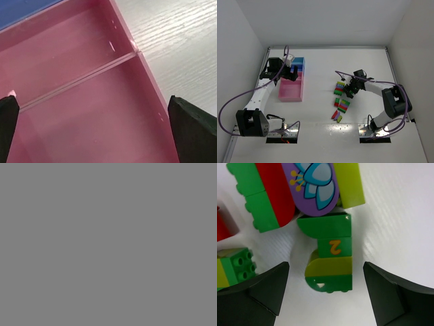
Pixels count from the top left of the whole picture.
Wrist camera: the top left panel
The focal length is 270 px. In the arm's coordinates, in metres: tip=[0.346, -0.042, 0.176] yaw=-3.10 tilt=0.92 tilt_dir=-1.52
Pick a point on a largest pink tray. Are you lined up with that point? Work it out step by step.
Largest pink tray: at (156, 90)
Going straight down, the gripper lands at: (99, 92)
Error right in the picture: about 0.055 m
Error up in the picture: about 0.004 m
Picture right, in the arm's axes = (cos(yaw), sin(yaw)) = (cos(-3.10), sin(-3.10)) = (-0.999, -0.042)
Picture up, in the arm's axes = (-sin(yaw), cos(yaw)) = (0.042, -0.999)
Move = error right * picture right + error up * picture up = 0.055 * (-0.999, -0.042) + 0.004 * (0.042, -0.999) = (-0.055, -0.006) m
Goal = tip + move = (0.346, -0.042) + (-0.055, -0.006) = (0.291, -0.048) m
Length of the move = sqrt((-0.055)^2 + (-0.006)^2) = 0.055 m
Lined up (within 0.02 m)? 0.055 >= 0.02, so no
